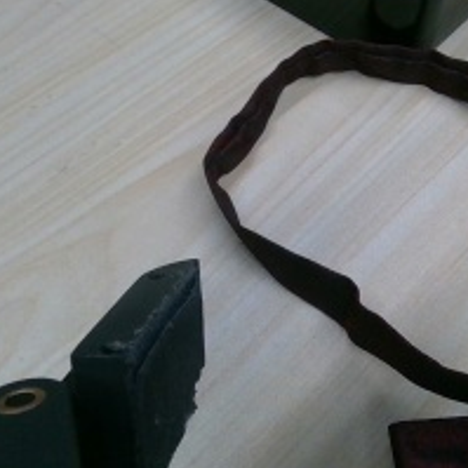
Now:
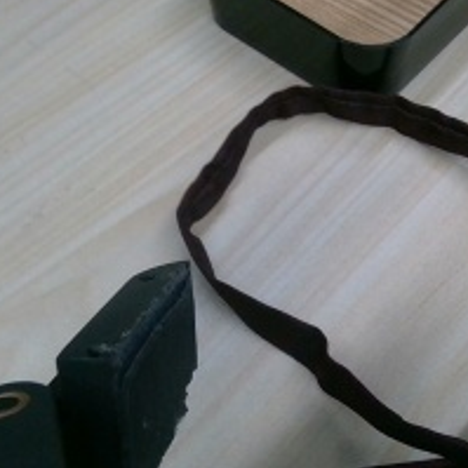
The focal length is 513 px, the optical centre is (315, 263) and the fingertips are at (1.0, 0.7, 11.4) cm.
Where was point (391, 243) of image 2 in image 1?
[425, 198]
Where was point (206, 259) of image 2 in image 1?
[233, 212]
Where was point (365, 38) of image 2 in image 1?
out of view
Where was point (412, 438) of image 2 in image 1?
[450, 391]
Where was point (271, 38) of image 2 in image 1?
out of view
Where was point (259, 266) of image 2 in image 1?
[287, 220]
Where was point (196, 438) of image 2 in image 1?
[220, 390]
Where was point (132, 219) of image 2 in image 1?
[159, 172]
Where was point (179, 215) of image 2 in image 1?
[207, 168]
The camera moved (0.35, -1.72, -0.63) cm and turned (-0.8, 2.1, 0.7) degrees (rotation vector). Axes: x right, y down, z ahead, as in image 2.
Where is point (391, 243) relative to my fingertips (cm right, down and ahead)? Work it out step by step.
Same point in image 1: (425, 198)
Lens distortion: small
Corrected for the turn = (425, 198) rotated by (0.8, -2.1, -0.7) degrees = (405, 190)
Disparity in y = 190 − 243 = -53 px
Pixels from centre = 190 − 263 = -73 px
Depth = (focal length × move down − pixels from centre × move ahead) ÷ disparity = (513 × (-1.72) − (-73) × (-0.63)) ÷ (-53) = (-882.36 − 45.99) ÷ (-53) = -928.35 ÷ (-53) = 17.5 cm
Right of the camera = (x − centre x) × depth ÷ focal length = (391 − 315) × 17.5 ÷ 513 = 2.6 cm
Down from the camera = (y − centre y) × depth ÷ focal length = (243 − 263) × 17.5 ÷ 513 = -0.7 cm
From the fingertips = (right, down, depth) − fingertips = (2.6, -0.7, 17.5) − (1.0, 0.7, 11.4) = (1.6, -1.4, 6.1) cm
Between the fingers? no
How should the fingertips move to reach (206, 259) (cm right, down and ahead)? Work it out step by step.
Same point in image 1: (233, 212)
Lens distortion: small
Corrected for the turn = (233, 212) rotated by (0.8, -2.1, -0.7) degrees = (213, 206)
Disparity in y = 206 − 259 = -53 px
Pixels from centre = 206 − 263 = -57 px
Depth = (focal length × move down − pixels from centre × move ahead) ÷ disparity = (513 × (-1.72) − (-57) × (-0.63)) ÷ (-53) = (-882.36 − 35.91) ÷ (-53) = -918.27 ÷ (-53) = 17.3 cm
Right of the camera = (x − centre x) × depth ÷ focal length = (206 − 315) × 17.3 ÷ 513 = -3.7 cm
Down from the camera = (y − centre y) × depth ÷ focal length = (259 − 263) × 17.3 ÷ 513 = -0.1 cm
From the fingertips = (right, down, depth) − fingertips = (-3.7, -0.1, 17.3) − (1.0, 0.7, 11.4) = (-4.7, -0.8, 5.9) cm
Between the fingers? no
